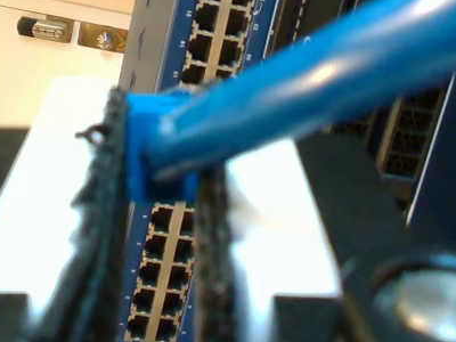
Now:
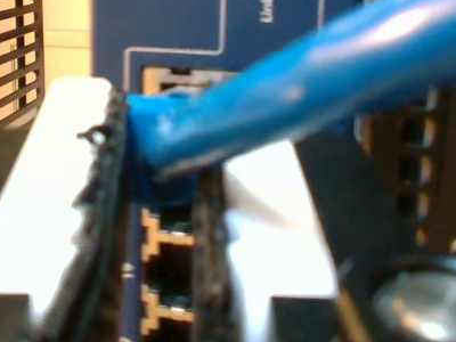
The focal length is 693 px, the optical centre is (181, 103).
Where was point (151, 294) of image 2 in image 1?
[190, 56]
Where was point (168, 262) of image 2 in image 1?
[198, 44]
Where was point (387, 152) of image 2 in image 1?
[290, 5]
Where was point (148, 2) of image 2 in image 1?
out of view
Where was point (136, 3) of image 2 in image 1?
out of view
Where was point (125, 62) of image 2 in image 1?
out of view
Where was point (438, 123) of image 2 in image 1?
out of view
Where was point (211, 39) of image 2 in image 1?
out of view
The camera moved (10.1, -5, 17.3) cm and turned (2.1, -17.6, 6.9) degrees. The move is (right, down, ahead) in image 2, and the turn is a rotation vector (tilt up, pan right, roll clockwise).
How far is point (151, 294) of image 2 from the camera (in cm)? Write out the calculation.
In image 1: (190, 56)
Lens distortion: small
Corrected for the turn = (190, 56) rotated by (-2.1, 17.6, -6.9) degrees = (405, 66)
Disparity in x = 405 − 151 = 254 px
Pixels from centre = 405 − 181 = 224 px
Depth = (focal length × move right − pixels from centre × move ahead) ÷ disparity = (693 × 10.1 − 224 × 17.3) ÷ 254 = (6999.3 − 3875.2) ÷ 254 = 3124.1 ÷ 254 = 12.3 cm
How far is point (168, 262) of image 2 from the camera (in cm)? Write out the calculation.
In image 1: (198, 44)
Lens distortion: small
Corrected for the turn = (198, 44) rotated by (-2.1, 17.6, -6.9) degrees = (413, 52)
Disparity in x = 413 − 168 = 245 px
Pixels from centre = 413 − 181 = 232 px
Depth = (focal length × move right − pixels from centre × move ahead) ÷ disparity = (693 × 10.1 − 232 × 17.3) ÷ 245 = (6999.3 − 4013.6) ÷ 245 = 2985.7 ÷ 245 = 12.2 cm
